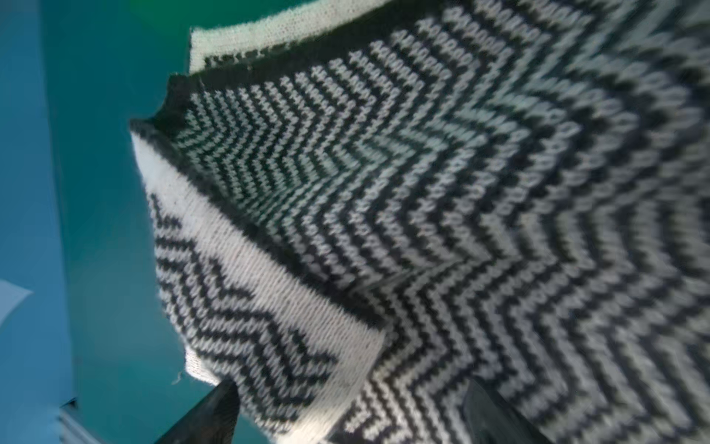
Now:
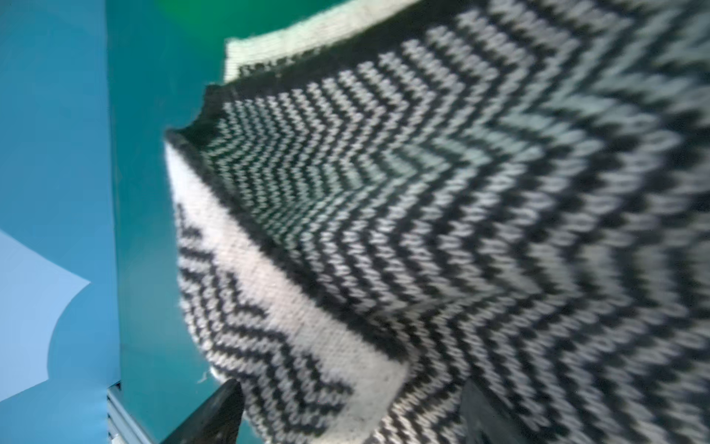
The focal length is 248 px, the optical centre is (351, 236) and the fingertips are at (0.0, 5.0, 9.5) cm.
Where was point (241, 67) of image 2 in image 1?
[207, 58]
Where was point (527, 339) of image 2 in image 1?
[483, 299]
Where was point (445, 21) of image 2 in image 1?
[406, 25]
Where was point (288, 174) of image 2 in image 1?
[263, 165]
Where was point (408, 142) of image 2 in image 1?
[378, 133]
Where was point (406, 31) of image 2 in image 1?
[372, 32]
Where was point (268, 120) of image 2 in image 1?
[239, 112]
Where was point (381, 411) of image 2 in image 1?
[363, 377]
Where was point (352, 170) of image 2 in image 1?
[327, 159]
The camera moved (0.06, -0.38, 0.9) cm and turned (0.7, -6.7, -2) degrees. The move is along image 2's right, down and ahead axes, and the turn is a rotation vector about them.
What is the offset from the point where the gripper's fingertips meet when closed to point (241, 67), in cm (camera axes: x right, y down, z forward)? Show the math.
Same point in image 1: (207, 58)
Lens distortion: small
With the camera's turn undone = (207, 58) rotated by (-0.7, 6.7, 2) degrees = (250, 68)
Shift in x = 250 − 241 = 9 px, too small to triangulate
Depth ≈ 16.7 cm
Right of the camera ≈ -7.4 cm
Down from the camera ≈ -10.7 cm
Offset = (right, down, depth) − fingertips = (-7.4, -10.7, 16.7) − (0.0, 5.0, 9.5) = (-7.4, -15.7, 7.2) cm
Between the fingers? no
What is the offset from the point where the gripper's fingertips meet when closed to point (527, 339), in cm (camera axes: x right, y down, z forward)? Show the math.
Same point in image 1: (483, 299)
Lens distortion: small, but non-square pixels can throw off triangulation
Depth ≈ 8.4 cm
Right of the camera ≈ 6.0 cm
Down from the camera ≈ 3.2 cm
Offset = (right, down, depth) − fingertips = (6.0, 3.2, 8.4) − (0.0, 5.0, 9.5) = (6.0, -1.8, -1.1) cm
Between the fingers? no
